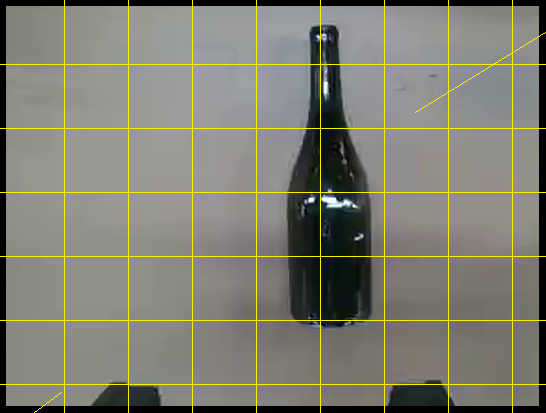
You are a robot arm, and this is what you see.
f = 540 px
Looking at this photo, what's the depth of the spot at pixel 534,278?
Depth: 587mm.

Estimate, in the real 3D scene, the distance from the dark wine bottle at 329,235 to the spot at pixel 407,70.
202mm

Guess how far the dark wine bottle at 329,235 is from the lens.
That's 512mm.

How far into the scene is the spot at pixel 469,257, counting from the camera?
588mm.

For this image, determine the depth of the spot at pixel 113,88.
The camera is 582mm from the spot at pixel 113,88.

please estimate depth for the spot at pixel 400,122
Somewhere near 572mm.

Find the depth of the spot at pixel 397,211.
About 584mm.

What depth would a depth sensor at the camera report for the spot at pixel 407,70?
Around 564mm.

